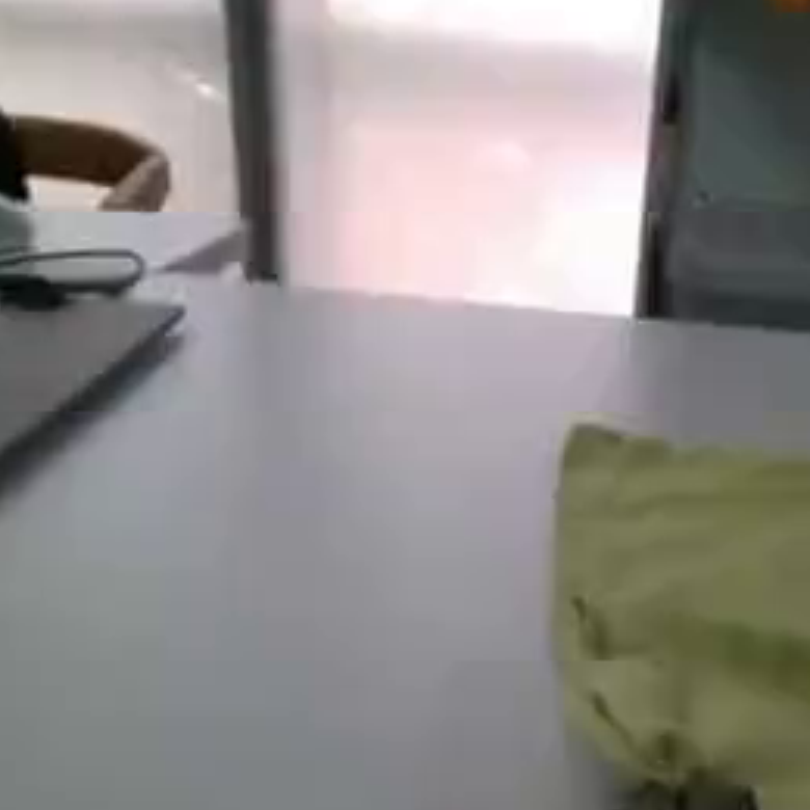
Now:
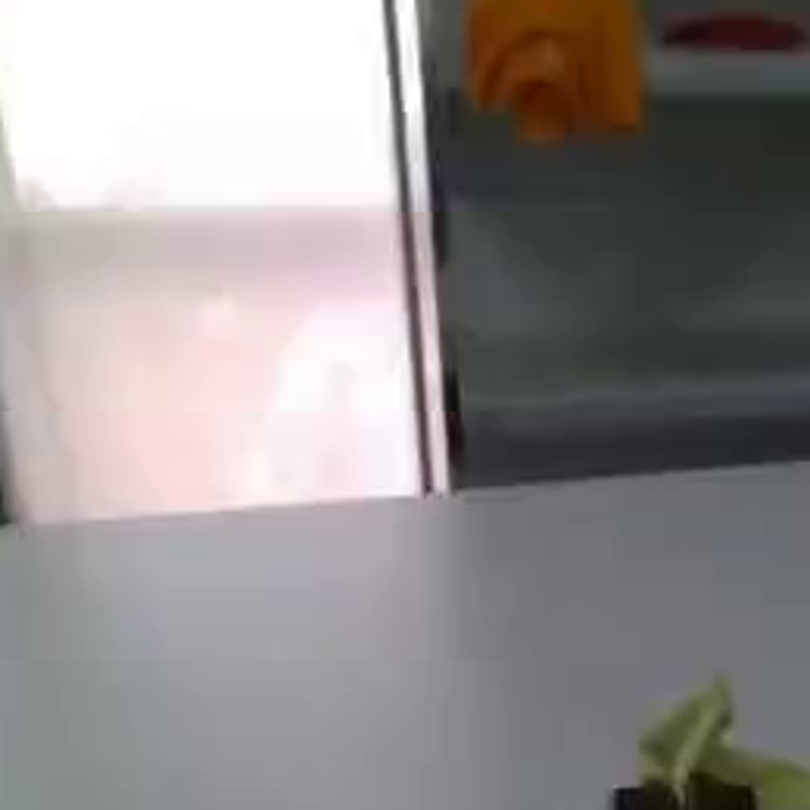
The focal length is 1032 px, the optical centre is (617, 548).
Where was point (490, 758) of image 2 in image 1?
[547, 495]
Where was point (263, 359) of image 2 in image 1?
[514, 189]
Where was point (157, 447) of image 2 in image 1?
[410, 256]
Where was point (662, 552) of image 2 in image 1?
[763, 390]
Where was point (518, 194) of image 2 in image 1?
[776, 58]
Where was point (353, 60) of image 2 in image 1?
out of view
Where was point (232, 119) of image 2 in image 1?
out of view
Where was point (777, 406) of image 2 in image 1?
out of view
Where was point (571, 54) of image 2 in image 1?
out of view
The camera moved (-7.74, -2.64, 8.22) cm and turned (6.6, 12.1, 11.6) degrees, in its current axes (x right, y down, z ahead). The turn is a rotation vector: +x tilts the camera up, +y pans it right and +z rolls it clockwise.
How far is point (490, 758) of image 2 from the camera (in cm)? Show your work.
Same point in image 1: (547, 495)
Lens distortion: small
Corrected for the turn = (547, 495) rotated by (-6.6, -12.1, -11.6) degrees = (325, 652)
Disparity in x = 325 − 490 = -165 px
Pixels from centre = 325 − 617 = -292 px
Depth = (focal length × move right − pixels from centre × move ahead) ÷ disparity = (1032 × (-7.74) − (-292) × 8.22) ÷ (-165) = (-7987.68 − (-2400.24)) ÷ (-165) = -5587.44 ÷ (-165) = 33.9 cm
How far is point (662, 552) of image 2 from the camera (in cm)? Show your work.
Same point in image 1: (763, 390)
Lens distortion: small
Corrected for the turn = (763, 390) rotated by (-6.6, -12.1, -11.6) degrees = (523, 506)
Disparity in x = 523 − 662 = -139 px
Pixels from centre = 523 − 617 = -94 px
Depth = (focal length × move right − pixels from centre × move ahead) ÷ disparity = (1032 × (-7.74) − (-94) × 8.22) ÷ (-139) = (-7987.68 − (-772.68)) ÷ (-139) = -7215 ÷ (-139) = 51.9 cm
